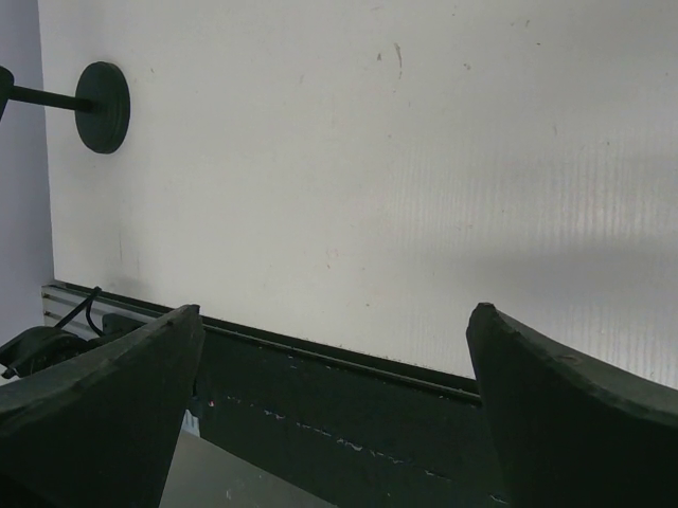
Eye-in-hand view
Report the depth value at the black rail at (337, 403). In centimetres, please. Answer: 39.7
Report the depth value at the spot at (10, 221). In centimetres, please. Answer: 71.6
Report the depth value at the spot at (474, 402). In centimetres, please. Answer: 32.4
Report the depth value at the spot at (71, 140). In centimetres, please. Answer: 65.7
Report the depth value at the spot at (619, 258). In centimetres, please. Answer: 26.2
